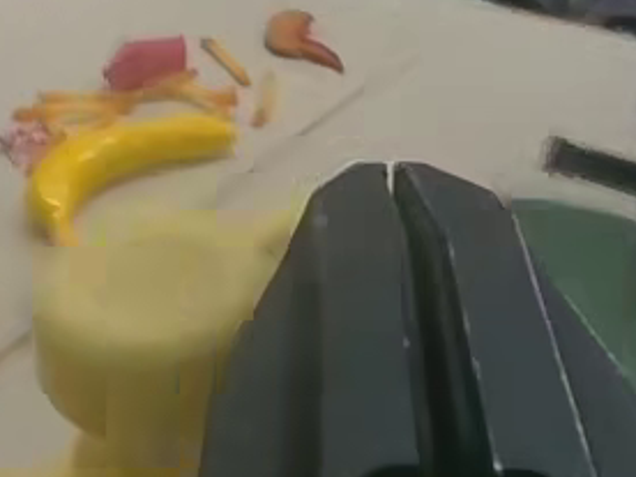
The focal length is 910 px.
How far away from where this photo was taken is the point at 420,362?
0.222ft

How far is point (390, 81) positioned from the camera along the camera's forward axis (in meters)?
0.682

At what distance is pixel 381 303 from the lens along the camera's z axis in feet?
0.228

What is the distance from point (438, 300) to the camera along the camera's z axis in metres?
0.071

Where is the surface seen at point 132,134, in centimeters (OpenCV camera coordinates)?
(-11.2, -6.3, 54.2)

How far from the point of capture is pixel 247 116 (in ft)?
2.057

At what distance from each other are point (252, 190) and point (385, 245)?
477mm

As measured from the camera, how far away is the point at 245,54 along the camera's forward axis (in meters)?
0.718

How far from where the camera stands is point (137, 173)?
1.791ft

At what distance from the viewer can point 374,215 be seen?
0.081 metres

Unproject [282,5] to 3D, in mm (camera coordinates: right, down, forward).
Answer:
(-33, -213, 809)

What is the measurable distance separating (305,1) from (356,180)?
766 millimetres

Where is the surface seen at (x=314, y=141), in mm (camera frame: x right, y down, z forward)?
(-3, -65, 603)

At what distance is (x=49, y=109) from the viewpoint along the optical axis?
2.018ft
